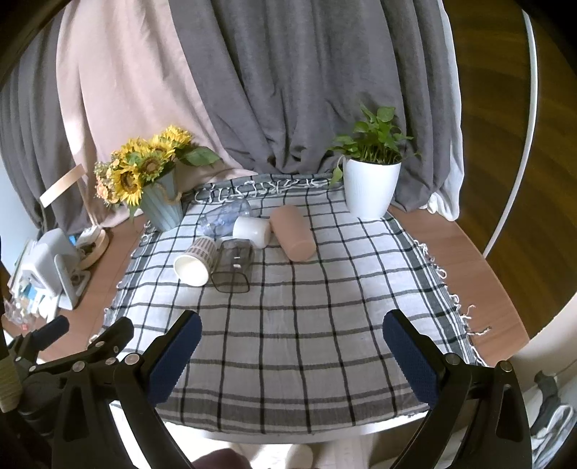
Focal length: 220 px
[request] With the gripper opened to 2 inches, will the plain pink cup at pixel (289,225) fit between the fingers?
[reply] Nope
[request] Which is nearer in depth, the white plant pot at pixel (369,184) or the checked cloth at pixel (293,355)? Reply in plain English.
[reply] I'd say the checked cloth.
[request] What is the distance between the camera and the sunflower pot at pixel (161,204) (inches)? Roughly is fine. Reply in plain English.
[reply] Approximately 20 inches.
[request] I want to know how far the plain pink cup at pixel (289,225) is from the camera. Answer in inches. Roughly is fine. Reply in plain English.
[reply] Depth: 18 inches.
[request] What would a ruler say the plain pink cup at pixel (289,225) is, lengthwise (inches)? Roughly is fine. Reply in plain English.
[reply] I'd guess 5 inches.
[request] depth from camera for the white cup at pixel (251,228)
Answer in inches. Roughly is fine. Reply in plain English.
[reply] The camera is 18 inches from the white cup at pixel (251,228).
